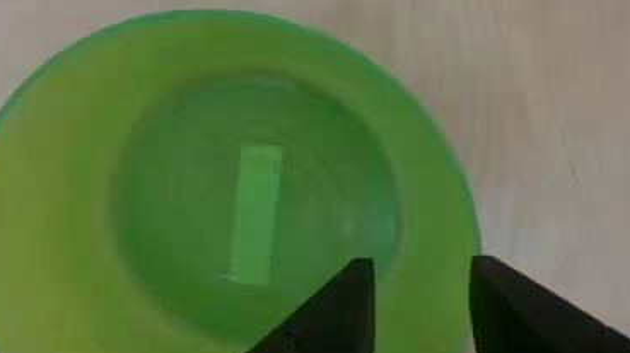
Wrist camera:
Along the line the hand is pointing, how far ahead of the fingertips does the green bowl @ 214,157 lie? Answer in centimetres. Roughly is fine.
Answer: approx. 5 centimetres
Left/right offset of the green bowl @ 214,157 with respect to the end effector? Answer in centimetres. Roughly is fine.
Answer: left by 5 centimetres
